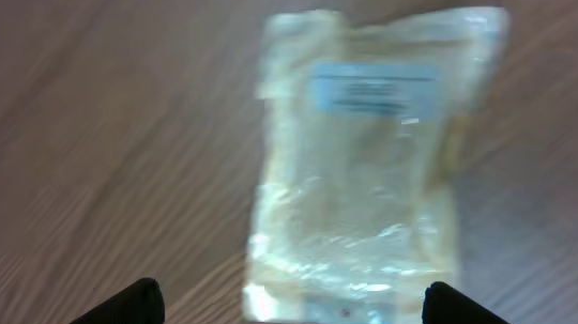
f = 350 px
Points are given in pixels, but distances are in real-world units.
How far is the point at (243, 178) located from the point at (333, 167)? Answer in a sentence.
The Euclidean distance from the point at (243, 178) to the point at (333, 167) measures 2.8 inches.
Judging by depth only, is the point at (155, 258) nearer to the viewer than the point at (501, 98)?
no
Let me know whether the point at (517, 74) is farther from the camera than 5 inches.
yes
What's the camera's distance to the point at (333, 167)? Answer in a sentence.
The z-distance from the camera to the point at (333, 167) is 10.3 inches.
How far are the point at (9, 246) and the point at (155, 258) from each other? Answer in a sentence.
The distance of the point at (9, 246) from the point at (155, 258) is about 5.7 inches.
